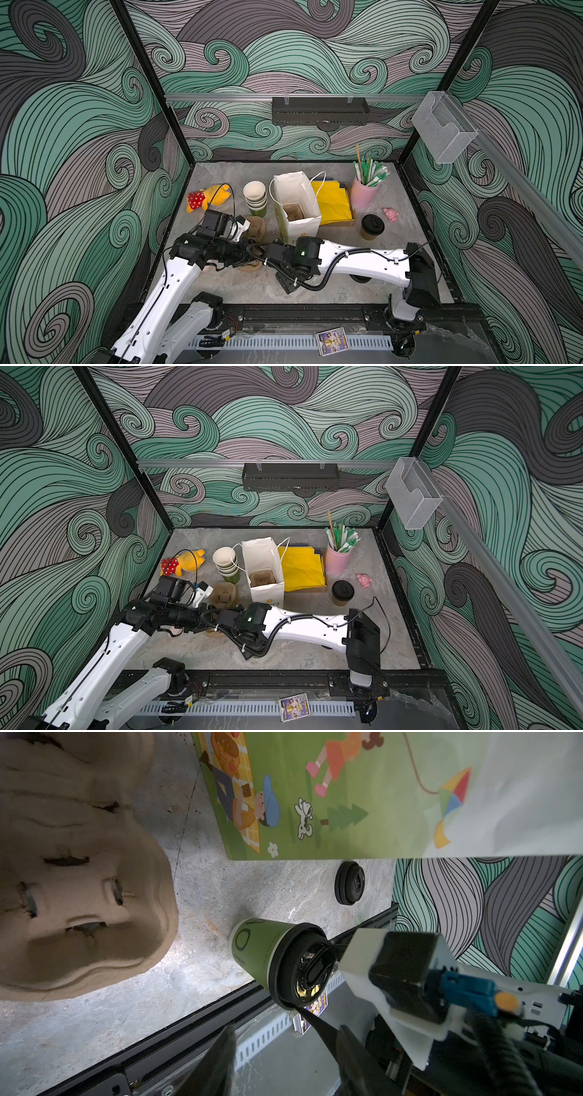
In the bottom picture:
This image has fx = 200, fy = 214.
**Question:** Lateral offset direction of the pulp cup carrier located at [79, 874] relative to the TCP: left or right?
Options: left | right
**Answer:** left

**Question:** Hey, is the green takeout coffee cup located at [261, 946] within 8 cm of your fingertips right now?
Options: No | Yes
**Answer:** No

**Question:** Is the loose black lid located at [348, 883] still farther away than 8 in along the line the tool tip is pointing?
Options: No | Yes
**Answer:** Yes

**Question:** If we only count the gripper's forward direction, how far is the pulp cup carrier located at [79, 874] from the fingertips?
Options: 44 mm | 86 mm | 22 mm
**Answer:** 86 mm

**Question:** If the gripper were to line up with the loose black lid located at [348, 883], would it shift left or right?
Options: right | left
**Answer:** right

